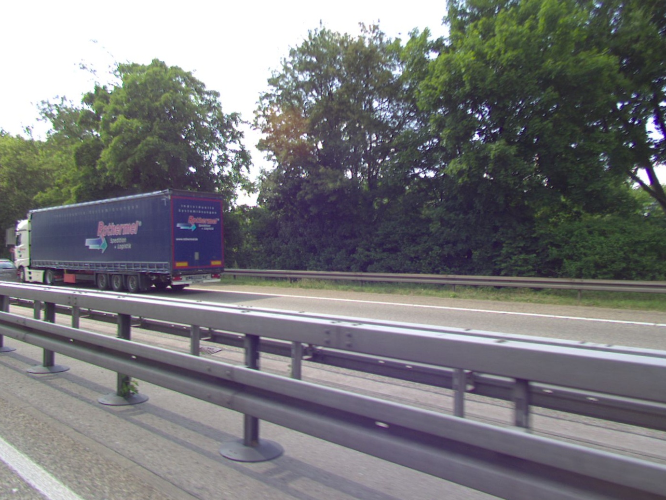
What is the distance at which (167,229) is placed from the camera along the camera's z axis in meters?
17.9

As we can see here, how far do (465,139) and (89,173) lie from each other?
99.5 ft

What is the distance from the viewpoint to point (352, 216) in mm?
23260

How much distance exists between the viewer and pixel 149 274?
1874 cm

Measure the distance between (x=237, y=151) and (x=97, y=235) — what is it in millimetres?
14232

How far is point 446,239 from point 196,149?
22314mm

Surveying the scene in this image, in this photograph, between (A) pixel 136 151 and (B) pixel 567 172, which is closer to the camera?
(B) pixel 567 172

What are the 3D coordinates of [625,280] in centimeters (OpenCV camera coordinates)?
(826, 83, 1411)

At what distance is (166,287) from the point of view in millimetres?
18431

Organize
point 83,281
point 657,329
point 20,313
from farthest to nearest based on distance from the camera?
1. point 83,281
2. point 20,313
3. point 657,329

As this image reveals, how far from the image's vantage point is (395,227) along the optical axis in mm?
21569

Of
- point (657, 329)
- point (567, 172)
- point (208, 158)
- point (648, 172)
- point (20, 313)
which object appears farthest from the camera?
point (208, 158)

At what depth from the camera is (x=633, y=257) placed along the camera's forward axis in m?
16.1

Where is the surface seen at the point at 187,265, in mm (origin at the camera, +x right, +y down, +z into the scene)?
(-5285, 556, 17204)

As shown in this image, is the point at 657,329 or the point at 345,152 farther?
the point at 345,152

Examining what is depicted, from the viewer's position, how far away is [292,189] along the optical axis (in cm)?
2291

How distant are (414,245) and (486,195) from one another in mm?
4082

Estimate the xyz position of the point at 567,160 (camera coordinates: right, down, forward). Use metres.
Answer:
(8.09, -3.01, 17.05)

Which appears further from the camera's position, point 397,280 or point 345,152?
point 345,152

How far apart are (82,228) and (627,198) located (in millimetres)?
22691

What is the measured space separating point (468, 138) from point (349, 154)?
6121mm

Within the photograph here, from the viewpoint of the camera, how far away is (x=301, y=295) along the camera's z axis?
18.6 metres

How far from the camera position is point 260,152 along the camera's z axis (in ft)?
78.7
